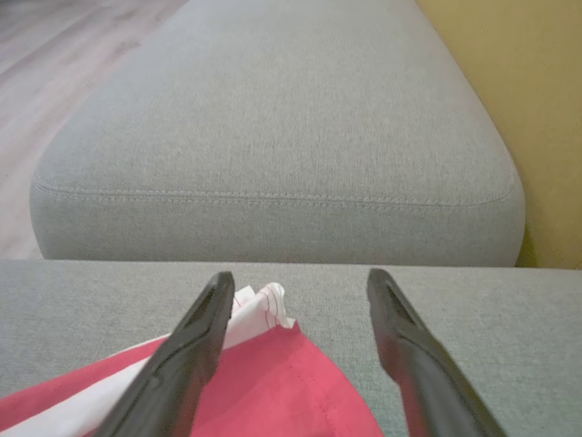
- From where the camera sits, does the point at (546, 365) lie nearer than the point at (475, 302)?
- yep
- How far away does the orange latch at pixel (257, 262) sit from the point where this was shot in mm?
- This image doesn't seem to have an orange latch in it.
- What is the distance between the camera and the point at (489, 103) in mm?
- 508 mm
